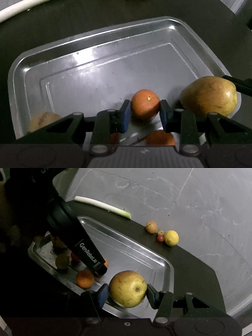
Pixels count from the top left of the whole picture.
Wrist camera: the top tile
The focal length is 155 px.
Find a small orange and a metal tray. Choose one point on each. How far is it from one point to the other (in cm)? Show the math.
Small orange: at (145, 104), depth ≈ 14.8 cm
Metal tray: at (93, 45), depth ≈ 21.4 cm
Gap in the image plane ≈ 10.0 cm
Depth gap = 21.4 - 14.8 = 6.6 cm
Straight-line distance = √(gap in the image plane² + depth gap²) = √(10.0² + 6.6²) = 12.0 cm
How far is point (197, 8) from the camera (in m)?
0.356
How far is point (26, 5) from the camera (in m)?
0.219
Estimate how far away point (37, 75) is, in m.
0.167
